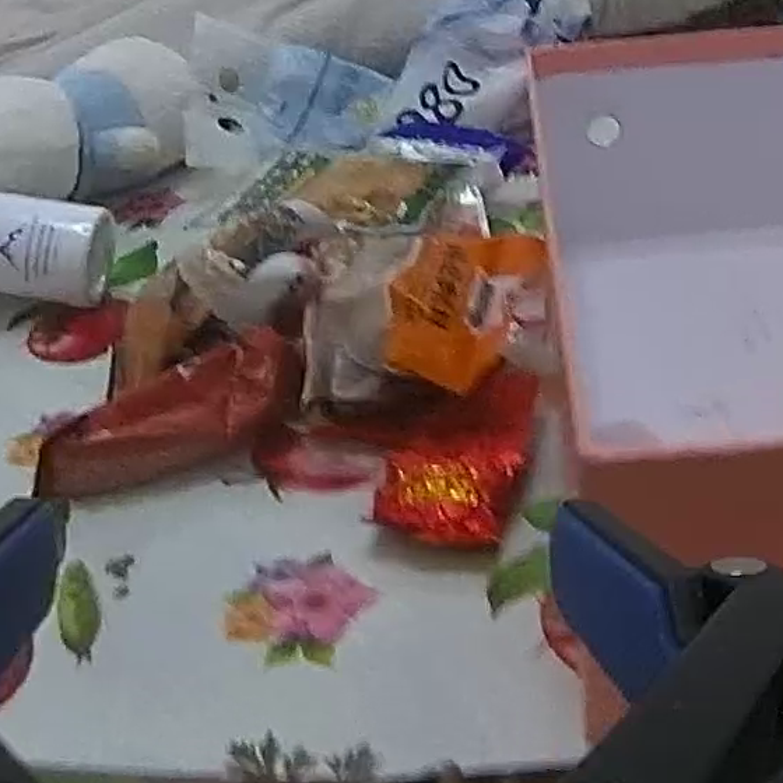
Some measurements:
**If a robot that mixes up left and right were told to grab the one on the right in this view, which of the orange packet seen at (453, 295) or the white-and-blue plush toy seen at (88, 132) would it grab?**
the white-and-blue plush toy

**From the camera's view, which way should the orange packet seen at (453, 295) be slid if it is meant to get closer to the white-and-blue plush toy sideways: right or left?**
left

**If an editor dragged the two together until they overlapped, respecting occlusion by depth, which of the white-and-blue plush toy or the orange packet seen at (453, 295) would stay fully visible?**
the orange packet

